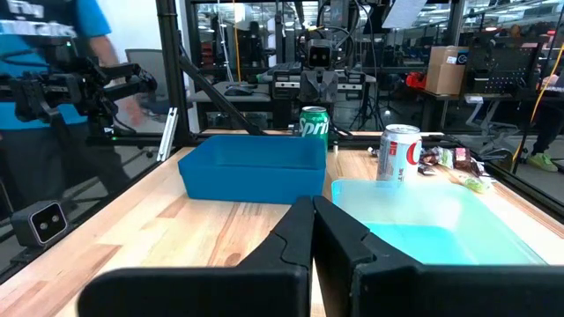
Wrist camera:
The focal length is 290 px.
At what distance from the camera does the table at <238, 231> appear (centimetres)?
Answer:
approx. 41.2 centimetres
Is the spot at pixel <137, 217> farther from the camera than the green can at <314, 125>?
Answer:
no
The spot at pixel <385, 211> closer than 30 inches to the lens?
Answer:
yes
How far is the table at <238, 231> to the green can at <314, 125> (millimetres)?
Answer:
approx. 304 millimetres
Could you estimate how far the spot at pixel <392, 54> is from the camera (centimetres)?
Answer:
approx. 310.9 centimetres
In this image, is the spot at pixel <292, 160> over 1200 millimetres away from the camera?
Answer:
no
